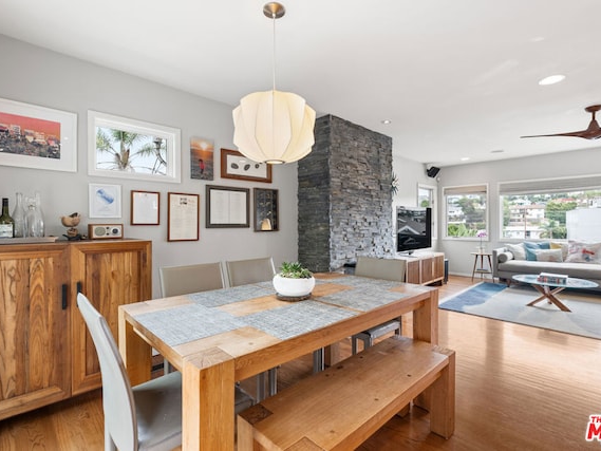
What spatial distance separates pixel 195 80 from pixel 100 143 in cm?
100

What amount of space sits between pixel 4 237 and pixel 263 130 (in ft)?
5.68

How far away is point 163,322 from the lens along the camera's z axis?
1392 millimetres

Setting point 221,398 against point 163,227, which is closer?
point 221,398

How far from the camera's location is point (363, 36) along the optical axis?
219 centimetres

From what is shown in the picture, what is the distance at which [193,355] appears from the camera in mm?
1061

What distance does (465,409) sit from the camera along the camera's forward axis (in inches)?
79.6

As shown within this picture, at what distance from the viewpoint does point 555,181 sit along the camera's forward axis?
5.98 m

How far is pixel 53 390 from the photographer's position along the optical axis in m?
1.91

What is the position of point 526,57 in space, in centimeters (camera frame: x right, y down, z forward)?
(184, -137, 251)

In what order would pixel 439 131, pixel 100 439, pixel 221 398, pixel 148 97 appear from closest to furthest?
pixel 221 398, pixel 100 439, pixel 148 97, pixel 439 131

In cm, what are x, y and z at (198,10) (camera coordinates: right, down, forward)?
(-64, -134, 191)

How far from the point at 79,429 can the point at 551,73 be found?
14.9ft

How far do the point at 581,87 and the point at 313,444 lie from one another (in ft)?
13.1

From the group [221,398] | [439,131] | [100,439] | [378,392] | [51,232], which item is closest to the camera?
[221,398]

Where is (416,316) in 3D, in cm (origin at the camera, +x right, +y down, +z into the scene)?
(78, 61, 207)

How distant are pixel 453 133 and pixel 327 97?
8.08 ft

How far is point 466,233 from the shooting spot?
7.09 meters

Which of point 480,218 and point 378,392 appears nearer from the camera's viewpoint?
point 378,392

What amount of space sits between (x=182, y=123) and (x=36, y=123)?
114 cm

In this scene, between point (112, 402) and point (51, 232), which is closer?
point (112, 402)

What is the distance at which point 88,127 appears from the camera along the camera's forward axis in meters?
2.47

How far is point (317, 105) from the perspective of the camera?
11.5 ft
